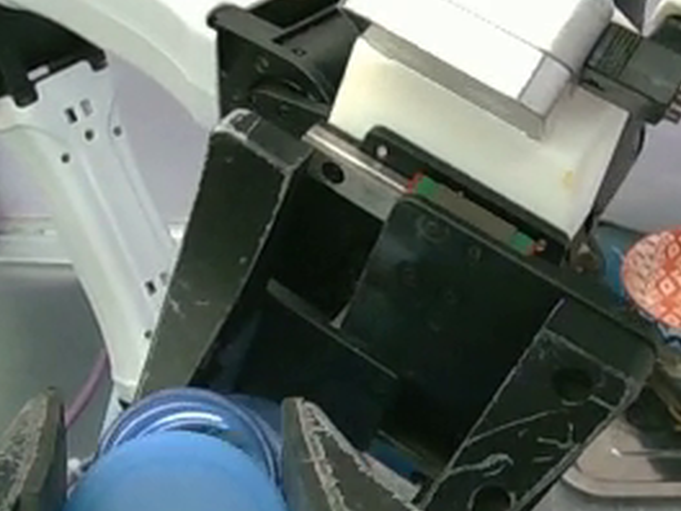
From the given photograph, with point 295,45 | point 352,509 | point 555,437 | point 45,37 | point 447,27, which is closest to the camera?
point 352,509

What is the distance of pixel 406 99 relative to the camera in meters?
0.22

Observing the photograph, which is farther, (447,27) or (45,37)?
(45,37)

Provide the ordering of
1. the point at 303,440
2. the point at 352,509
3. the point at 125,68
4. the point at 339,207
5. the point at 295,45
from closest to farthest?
1. the point at 352,509
2. the point at 303,440
3. the point at 339,207
4. the point at 295,45
5. the point at 125,68

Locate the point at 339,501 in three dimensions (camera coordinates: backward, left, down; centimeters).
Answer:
(-10.3, 0.0, 2.5)

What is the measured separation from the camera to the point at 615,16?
7.14 inches

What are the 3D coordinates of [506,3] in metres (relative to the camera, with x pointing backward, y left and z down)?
(-0.178, -0.028, -0.043)

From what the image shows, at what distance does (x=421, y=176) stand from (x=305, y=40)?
0.13 meters

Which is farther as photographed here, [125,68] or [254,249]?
[125,68]

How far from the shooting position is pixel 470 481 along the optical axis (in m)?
0.22

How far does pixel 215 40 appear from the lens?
0.35m

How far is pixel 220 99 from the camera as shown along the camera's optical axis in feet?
1.17

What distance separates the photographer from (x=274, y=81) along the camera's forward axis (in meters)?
0.33

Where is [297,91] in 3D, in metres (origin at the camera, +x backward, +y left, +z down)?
(-0.327, 0.014, -0.052)

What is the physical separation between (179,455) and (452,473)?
114 millimetres

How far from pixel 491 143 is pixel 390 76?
0.084 feet

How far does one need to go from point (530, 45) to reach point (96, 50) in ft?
1.31

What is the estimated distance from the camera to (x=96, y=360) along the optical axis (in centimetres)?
79.8

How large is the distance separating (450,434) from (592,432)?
0.05 meters

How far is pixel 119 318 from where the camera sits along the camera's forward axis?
1.850 ft

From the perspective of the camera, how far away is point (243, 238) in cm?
22.4

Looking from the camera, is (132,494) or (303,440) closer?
(132,494)

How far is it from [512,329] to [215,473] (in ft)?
0.38
